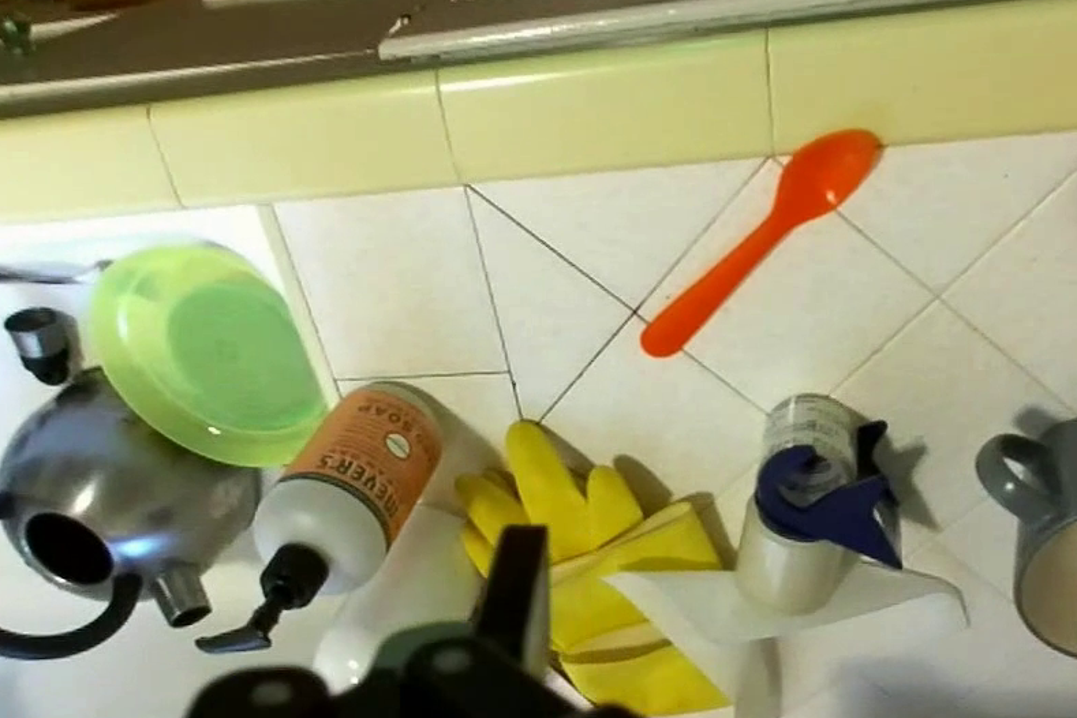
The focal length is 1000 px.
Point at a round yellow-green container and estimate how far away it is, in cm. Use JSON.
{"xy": [190, 332], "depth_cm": 72.8}
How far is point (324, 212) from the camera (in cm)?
52.0
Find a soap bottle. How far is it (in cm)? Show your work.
Position in the image: (336, 507)
Endpoints: (266, 495), (379, 563)
Apparent size = √((379 − 266)² + (563 − 495)²) = 132 px
Actual size ≈ 6.5 cm
Depth = focal length × actual size / apparent size = 1000 × 6.5 / 132 = 49.2 cm
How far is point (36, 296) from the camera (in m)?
0.781
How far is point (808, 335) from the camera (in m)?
0.510
